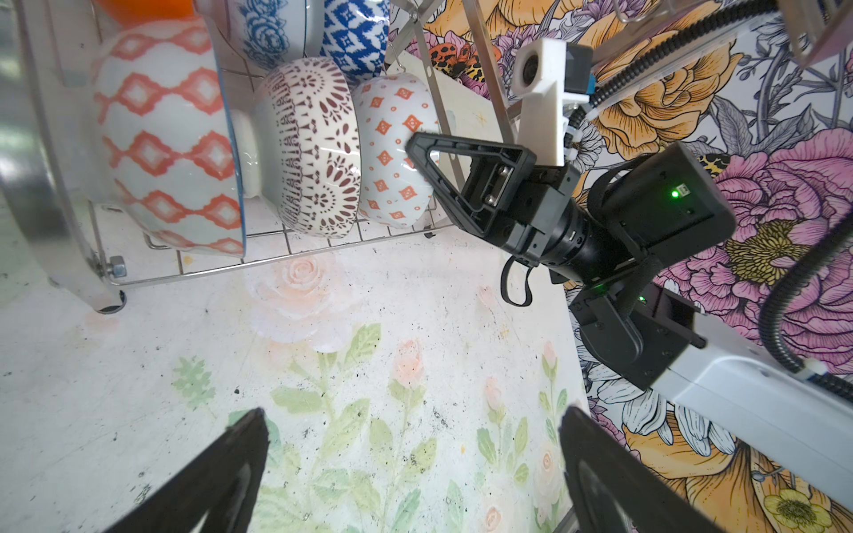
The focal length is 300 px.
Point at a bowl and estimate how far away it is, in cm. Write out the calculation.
Position in the image: (167, 145)
Opposite edges: (105, 160), (231, 131)
Apparent size = √((231 − 105)² + (160 − 131)²) = 129 px
True size ≈ 5.1 cm
Depth = focal length × true size ÷ apparent size = 300 × 5.1 ÷ 129 = 11.9 cm
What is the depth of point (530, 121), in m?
0.234
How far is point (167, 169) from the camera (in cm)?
12.0
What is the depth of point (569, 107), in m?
0.225
